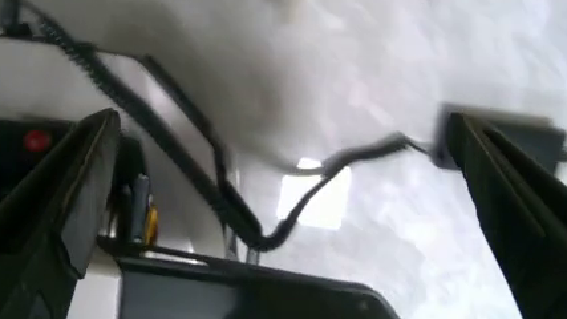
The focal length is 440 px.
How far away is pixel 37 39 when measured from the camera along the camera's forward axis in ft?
1.568

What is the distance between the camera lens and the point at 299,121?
75.8 centimetres

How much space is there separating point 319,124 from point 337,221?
0.182 meters

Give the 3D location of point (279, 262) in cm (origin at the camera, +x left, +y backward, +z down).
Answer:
(0.9, -81.1, 18.8)

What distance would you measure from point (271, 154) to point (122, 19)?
0.341m

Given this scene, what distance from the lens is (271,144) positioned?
0.769 m

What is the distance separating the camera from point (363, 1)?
70.3cm

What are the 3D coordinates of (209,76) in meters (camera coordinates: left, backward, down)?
(0.128, -0.725, -0.142)

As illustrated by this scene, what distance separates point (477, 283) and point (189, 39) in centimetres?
68.4

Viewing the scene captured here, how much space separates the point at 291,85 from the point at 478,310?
552 millimetres

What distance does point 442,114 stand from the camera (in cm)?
76.0

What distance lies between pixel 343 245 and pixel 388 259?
0.090m

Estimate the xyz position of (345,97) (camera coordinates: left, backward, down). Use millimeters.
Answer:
(-105, -746, -106)

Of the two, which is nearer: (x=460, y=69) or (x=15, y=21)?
(x=15, y=21)

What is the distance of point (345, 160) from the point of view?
77.1 centimetres

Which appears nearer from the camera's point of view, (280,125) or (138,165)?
(138,165)

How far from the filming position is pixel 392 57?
28.76 inches

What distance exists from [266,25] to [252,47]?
0.041 meters

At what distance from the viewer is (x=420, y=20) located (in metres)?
0.715

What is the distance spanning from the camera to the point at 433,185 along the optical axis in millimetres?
789

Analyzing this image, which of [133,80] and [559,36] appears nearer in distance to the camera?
[133,80]
